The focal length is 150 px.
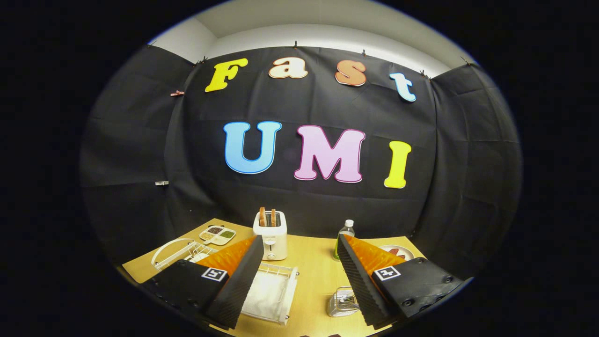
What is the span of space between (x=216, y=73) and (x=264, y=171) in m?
0.891

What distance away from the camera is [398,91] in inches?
28.26

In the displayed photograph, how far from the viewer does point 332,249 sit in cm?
60.9

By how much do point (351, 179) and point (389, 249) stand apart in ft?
1.468

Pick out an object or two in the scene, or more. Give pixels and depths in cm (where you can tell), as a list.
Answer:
- white wire dish rack [273,289]
- wooden table [310,271]: 45.5 cm
- white toaster [272,233]: 46.6 cm
- small metal mesh basket [341,301]
- clear bottle [349,229]

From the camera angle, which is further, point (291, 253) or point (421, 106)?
point (421, 106)

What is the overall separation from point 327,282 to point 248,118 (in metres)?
0.906

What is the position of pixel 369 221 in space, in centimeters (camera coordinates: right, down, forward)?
(37.2, 30.4, 77.5)

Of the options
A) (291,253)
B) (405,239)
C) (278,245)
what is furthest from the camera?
(405,239)

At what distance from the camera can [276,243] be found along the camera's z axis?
0.467 metres

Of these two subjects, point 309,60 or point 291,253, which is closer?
point 291,253

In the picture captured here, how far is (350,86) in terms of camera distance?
71.8cm

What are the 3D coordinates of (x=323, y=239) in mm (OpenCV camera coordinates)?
(98, 367, 693)

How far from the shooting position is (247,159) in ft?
2.414

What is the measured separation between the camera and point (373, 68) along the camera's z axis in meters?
0.706

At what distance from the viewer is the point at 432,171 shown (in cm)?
76.3

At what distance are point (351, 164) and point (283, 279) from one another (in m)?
0.651

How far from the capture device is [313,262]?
506 millimetres
